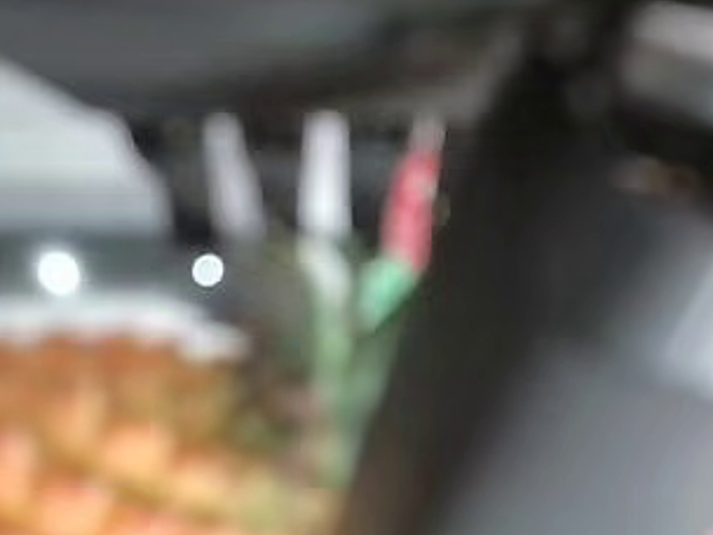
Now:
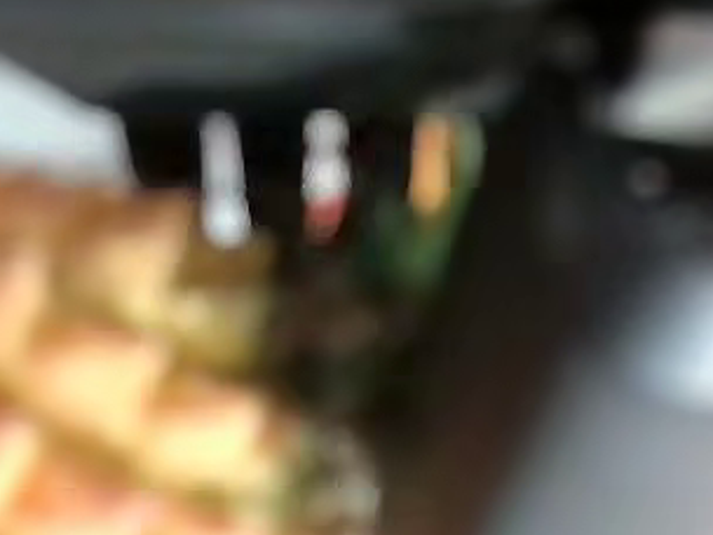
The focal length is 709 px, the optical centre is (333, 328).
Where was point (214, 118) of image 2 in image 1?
on the gripper
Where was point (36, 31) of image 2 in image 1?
on the gripper
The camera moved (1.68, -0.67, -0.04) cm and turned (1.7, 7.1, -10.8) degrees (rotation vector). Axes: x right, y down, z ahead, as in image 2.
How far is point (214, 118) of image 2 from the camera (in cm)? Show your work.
Match in image 1: it moves with the camera, so can't triangulate
Depth ≈ 7.0 cm
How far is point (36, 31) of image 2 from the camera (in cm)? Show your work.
Match in image 1: it moves with the camera, so can't triangulate
Depth ≈ 5.1 cm
